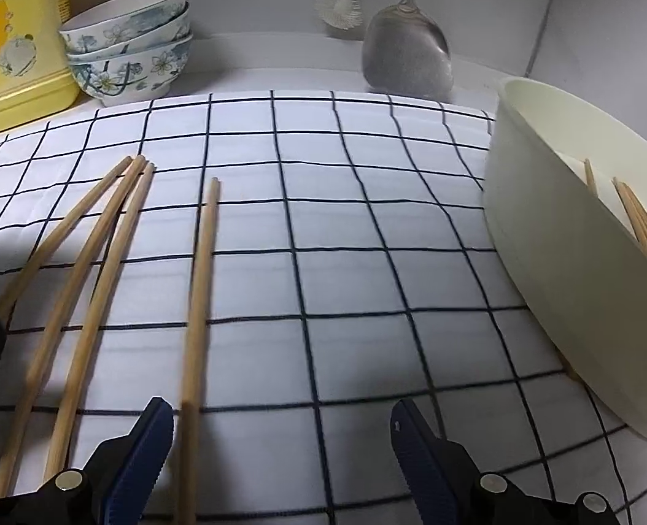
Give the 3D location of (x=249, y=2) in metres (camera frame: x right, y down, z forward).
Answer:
(-0.067, -0.281, 0.326)

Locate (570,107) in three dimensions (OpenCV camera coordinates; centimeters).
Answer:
(21.7, -14.3, 25.9)

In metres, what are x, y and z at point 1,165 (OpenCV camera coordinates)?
(-0.246, -0.089, 0.210)

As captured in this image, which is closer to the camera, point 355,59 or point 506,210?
point 506,210

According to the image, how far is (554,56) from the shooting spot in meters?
0.380

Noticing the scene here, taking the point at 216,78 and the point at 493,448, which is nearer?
the point at 493,448

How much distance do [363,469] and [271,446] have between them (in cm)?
3.3

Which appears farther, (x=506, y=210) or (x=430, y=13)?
(x=430, y=13)

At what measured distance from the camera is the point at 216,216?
192 mm

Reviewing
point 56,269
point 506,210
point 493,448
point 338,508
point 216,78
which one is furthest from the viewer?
point 216,78

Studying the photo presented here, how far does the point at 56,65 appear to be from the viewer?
25.3 cm

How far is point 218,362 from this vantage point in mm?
136

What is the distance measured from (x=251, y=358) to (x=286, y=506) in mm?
57

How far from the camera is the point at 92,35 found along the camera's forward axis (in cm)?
21.4

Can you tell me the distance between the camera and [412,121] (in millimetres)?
288

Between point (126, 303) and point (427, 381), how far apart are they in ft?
0.431

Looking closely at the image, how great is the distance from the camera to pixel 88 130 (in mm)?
238

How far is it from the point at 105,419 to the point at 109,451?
48 millimetres

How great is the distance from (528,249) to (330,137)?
0.515 ft

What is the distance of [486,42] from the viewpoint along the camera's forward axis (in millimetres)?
397

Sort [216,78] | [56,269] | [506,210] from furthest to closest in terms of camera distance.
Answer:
[216,78]
[506,210]
[56,269]

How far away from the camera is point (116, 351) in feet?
0.431

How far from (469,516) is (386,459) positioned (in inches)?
2.34
